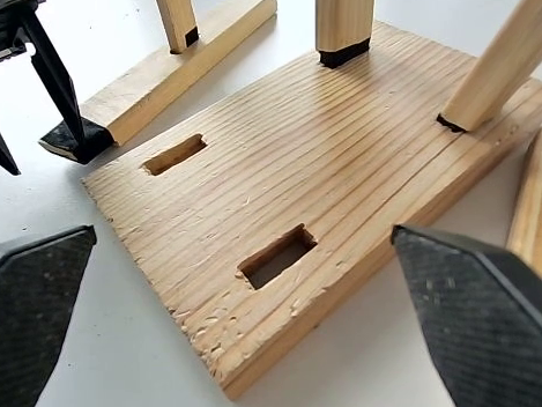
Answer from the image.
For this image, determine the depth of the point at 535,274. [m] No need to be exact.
0.06
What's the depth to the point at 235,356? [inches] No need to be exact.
5
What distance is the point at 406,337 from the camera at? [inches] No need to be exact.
6
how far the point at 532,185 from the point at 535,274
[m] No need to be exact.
0.13
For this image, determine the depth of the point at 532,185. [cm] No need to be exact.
17
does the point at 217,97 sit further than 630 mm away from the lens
Nope.
